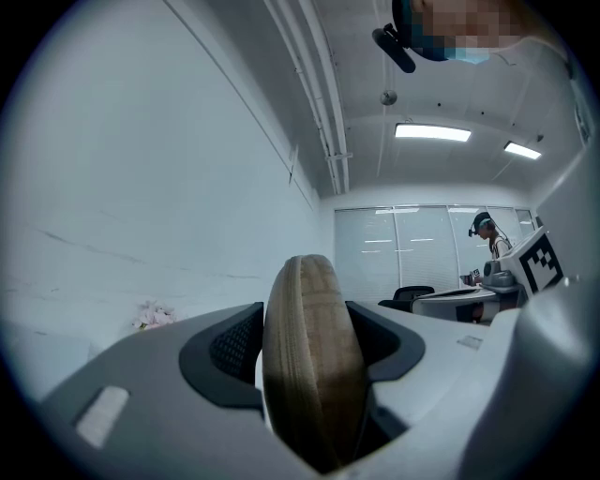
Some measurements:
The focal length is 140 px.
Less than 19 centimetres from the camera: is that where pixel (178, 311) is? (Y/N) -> N.
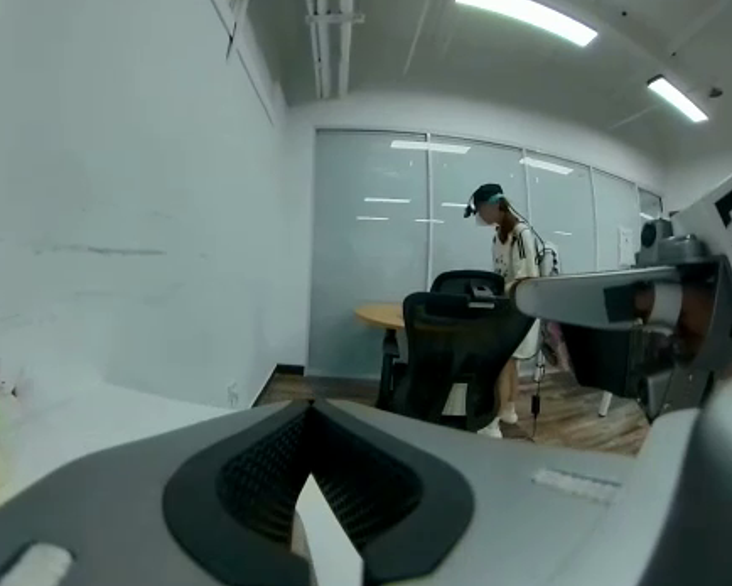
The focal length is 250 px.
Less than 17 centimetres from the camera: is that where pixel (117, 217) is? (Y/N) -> N.
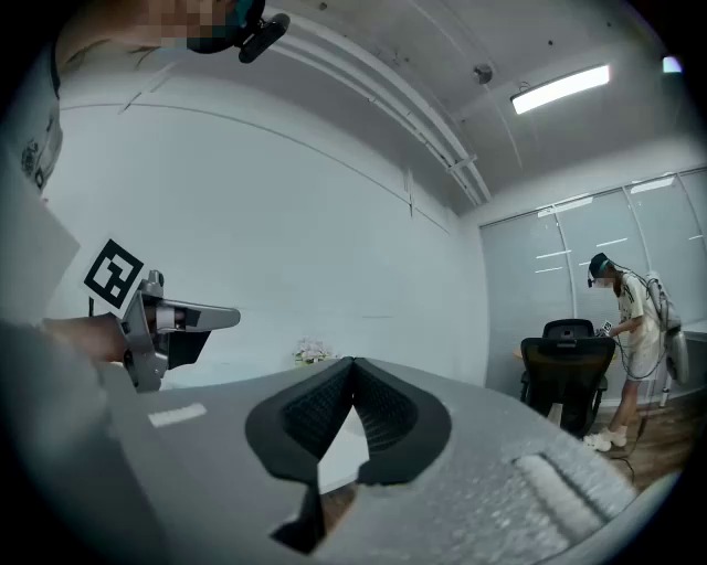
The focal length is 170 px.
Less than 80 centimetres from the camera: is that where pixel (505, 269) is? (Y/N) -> N.
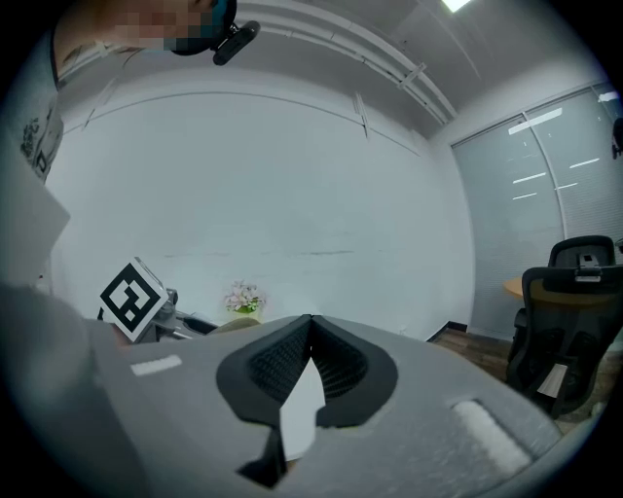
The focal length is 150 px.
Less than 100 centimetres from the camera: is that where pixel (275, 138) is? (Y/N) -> Y.
